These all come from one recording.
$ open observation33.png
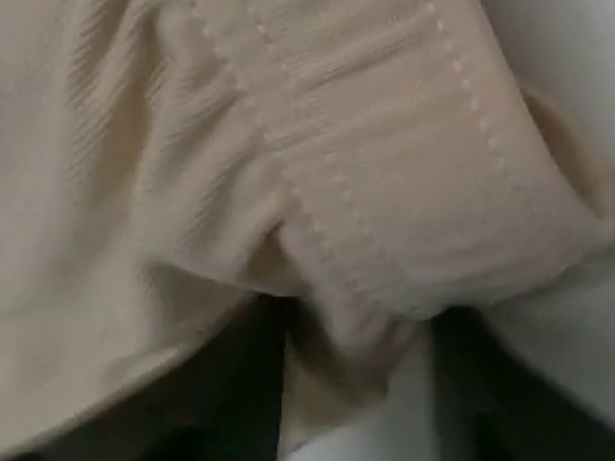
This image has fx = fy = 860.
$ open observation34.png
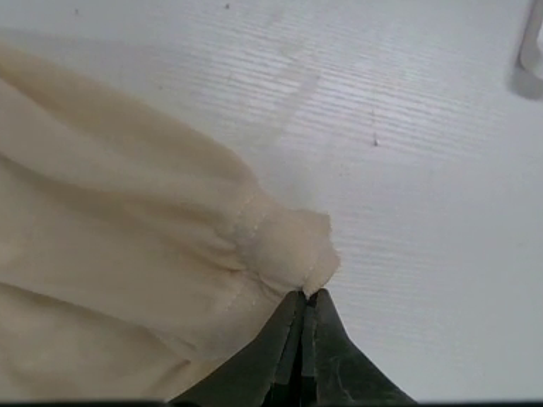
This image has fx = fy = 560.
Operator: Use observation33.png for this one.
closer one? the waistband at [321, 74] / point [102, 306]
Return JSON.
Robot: {"result": "waistband at [321, 74]"}
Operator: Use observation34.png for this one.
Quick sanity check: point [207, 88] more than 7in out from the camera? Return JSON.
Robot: {"result": true}
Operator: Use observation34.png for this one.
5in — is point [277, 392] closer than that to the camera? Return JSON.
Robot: {"result": true}
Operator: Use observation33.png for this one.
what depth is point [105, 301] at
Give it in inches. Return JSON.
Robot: {"result_in": 6.4}
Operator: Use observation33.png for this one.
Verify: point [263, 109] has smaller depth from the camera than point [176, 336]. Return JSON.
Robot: {"result": true}
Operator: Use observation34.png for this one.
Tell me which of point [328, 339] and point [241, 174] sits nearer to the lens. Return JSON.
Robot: {"result": "point [328, 339]"}
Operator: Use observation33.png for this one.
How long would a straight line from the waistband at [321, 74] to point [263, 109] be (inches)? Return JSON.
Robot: {"result_in": 0.4}
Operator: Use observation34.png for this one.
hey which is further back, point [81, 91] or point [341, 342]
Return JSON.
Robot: {"result": "point [81, 91]"}
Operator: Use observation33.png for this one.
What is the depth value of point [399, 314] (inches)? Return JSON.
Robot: {"result_in": 5.0}
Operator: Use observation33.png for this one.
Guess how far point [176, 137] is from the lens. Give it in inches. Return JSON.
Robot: {"result_in": 5.2}
